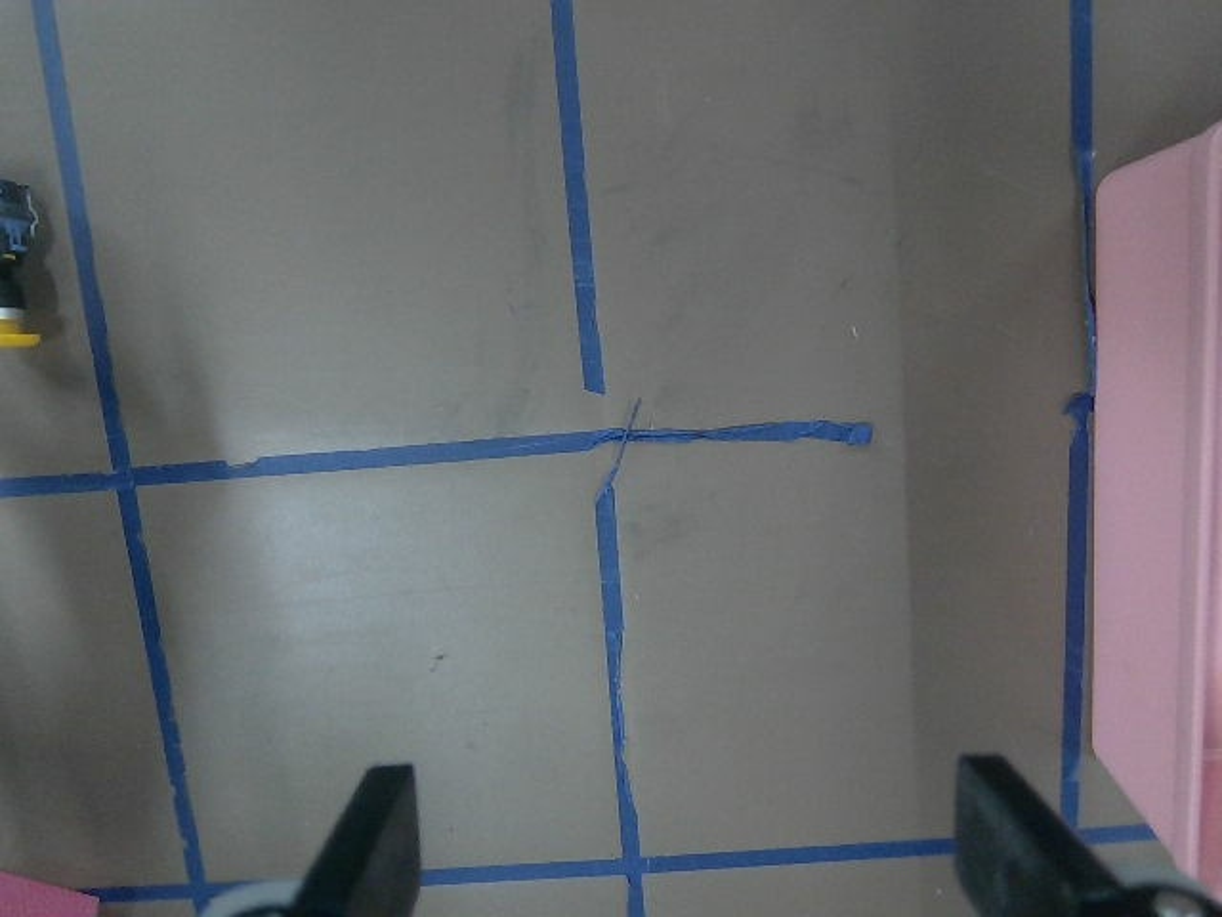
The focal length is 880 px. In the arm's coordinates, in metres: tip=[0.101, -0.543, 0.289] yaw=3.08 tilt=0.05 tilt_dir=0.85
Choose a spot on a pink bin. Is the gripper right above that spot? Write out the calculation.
Pink bin: at (1159, 205)
Spot straight below the gripper: (657, 498)
Error right in the picture ≈ 0.205 m
Error up in the picture ≈ 0.131 m
Picture right, in the arm's axes = (cos(yaw), sin(yaw)) = (cos(3.08), sin(3.08)) = (-0.998, 0.062)
Picture up, in the arm's axes = (-sin(yaw), cos(yaw)) = (-0.062, -0.998)
Move = error right * picture right + error up * picture up = 0.205 * (-0.998, 0.062) + 0.131 * (-0.062, -0.998) = (-0.213, -0.118) m
Goal = tip + move = (0.101, -0.543) + (-0.213, -0.118) = (-0.112, -0.661) m
Length of the move = sqrt((-0.213)^2 + (-0.118)^2) = 0.244 m
Lined up (within 0.02 m)? 0.244 >= 0.02, so no
